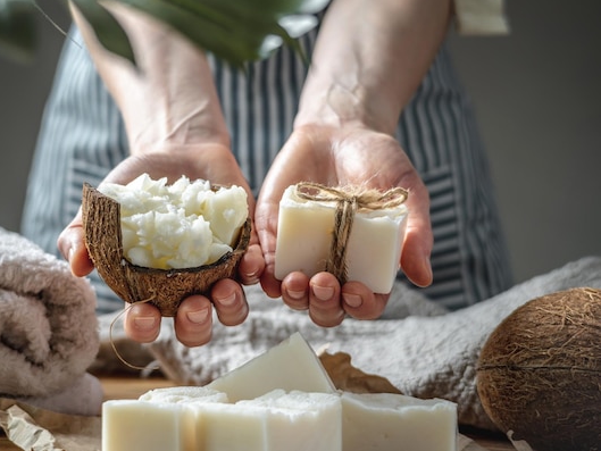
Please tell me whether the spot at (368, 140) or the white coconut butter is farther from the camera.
The spot at (368, 140), it's more distant.

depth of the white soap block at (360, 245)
That's 33.8 inches.

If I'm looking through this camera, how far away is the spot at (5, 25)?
18.9 inches.

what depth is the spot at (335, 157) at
Approximately 38.8 inches.

